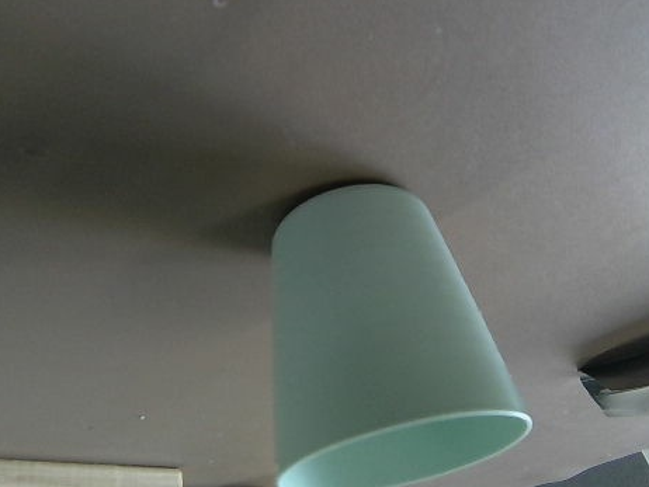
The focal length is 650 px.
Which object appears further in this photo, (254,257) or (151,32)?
(254,257)

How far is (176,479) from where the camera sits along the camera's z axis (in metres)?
0.439

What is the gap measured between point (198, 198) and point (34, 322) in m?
0.094

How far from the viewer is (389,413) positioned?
15.9cm

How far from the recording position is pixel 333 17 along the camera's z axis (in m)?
0.157

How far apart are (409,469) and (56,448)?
0.234 metres

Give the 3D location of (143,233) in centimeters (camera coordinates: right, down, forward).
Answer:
(-5.9, -0.3, 21.7)

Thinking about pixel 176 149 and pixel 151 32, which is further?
pixel 176 149

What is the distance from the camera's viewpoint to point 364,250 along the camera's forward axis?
0.633ft

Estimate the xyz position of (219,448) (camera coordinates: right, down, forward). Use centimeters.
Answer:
(-6.8, 13.4, 42.9)

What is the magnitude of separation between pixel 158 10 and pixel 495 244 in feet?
0.559

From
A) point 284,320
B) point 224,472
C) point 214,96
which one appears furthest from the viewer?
point 224,472

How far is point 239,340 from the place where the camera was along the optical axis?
298 millimetres

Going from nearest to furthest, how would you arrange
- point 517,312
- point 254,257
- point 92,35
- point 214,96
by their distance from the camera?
point 92,35
point 214,96
point 254,257
point 517,312

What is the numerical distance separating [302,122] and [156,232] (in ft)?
0.217

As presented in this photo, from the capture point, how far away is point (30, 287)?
231 millimetres

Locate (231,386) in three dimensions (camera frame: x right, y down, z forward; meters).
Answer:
(-0.049, 0.075, 0.344)

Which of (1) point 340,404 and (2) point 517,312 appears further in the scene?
(2) point 517,312

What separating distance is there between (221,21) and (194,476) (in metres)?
0.393

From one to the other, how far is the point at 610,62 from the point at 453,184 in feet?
0.209

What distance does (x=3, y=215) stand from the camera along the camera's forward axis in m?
0.197

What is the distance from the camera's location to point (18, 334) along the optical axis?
25.8 centimetres

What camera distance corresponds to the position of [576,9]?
16.8cm
